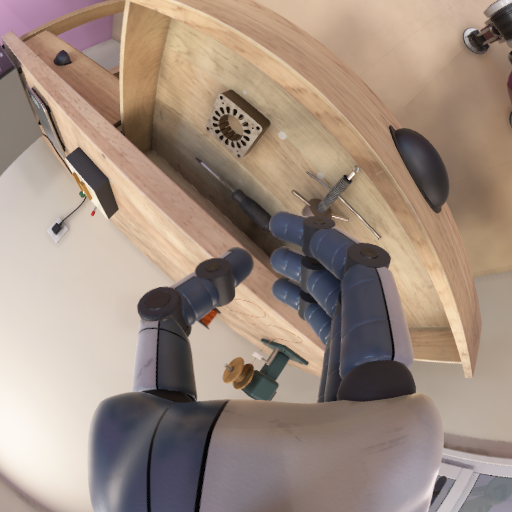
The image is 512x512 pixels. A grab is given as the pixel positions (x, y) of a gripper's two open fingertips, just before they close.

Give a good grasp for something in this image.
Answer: [[239, 124], [259, 102]]

